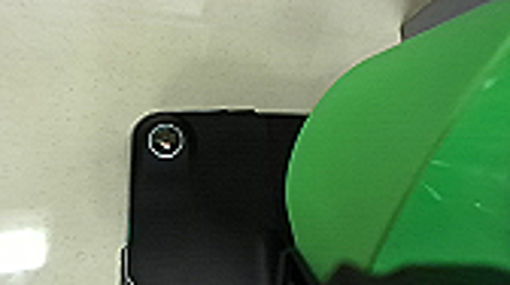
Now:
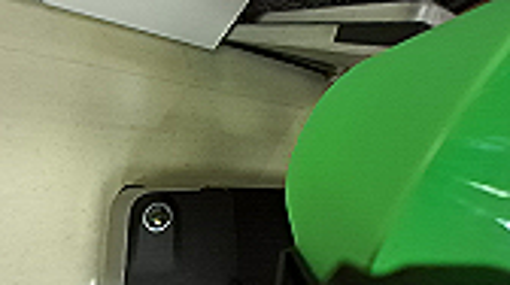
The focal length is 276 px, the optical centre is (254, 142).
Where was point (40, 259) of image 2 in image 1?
[78, 200]
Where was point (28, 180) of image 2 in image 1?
[60, 122]
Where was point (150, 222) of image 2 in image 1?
[156, 145]
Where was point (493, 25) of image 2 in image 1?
on the gripper
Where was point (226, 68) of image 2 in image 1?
out of view
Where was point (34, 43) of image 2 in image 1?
out of view
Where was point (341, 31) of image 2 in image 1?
out of view
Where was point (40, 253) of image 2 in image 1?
[78, 194]
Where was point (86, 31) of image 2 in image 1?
out of view
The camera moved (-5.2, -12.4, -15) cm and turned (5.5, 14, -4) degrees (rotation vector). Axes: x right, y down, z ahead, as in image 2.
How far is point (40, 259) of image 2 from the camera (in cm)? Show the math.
Match in image 1: (78, 200)
Lens distortion: small
With the camera's turn undone = (78, 200) rotated by (-5.5, -14, 4) degrees = (-50, 227)
Disparity in x = -50 - 40 = -90 px
Pixels from centre = -50 - 254 = -304 px
Depth = (focal length * move right - pixels from centre * move ahead) / disparity = (276 * (-5.2) - (-304) * (-15)) / (-90) = (-1435.2 - 4560) / (-90) = -5995.2 / (-90) = 66.6 cm
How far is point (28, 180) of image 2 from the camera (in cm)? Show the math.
Match in image 1: (60, 122)
Lens distortion: small
With the camera's turn undone = (60, 122) rotated by (-5.5, -14, 4) degrees = (-61, 128)
Disparity in x = -61 - 28 = -89 px
Pixels from centre = -61 - 254 = -315 px
Depth = (focal length * move right - pixels from centre * move ahead) / disparity = (276 * (-5.2) - (-315) * (-15)) / (-89) = (-1435.2 - 4725) / (-89) = -6160.2 / (-89) = 69.2 cm
